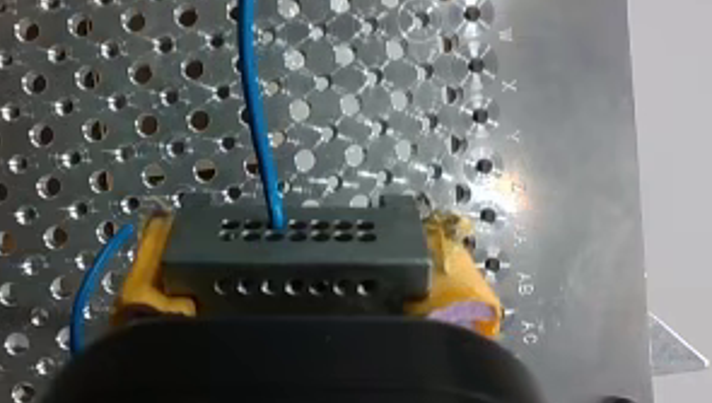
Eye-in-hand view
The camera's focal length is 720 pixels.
Q: At what distance from the camera does point (551, 230) appear?
A: ~300 mm
Q: Does point (353, 283) or point (464, 138) sit farther from the camera?
A: point (464, 138)
Q: Find the distance between point (146, 20) and the camera.
A: ~273 mm
Q: Please tell me the depth of point (623, 372) as seen from the camera.
A: ~308 mm
Q: Estimate the camera's range to point (42, 162).
A: ~271 mm
Q: From the camera, how far is point (341, 39)?
A: ~283 mm
Q: dist point (551, 230) to point (353, 283)?
A: ~201 mm
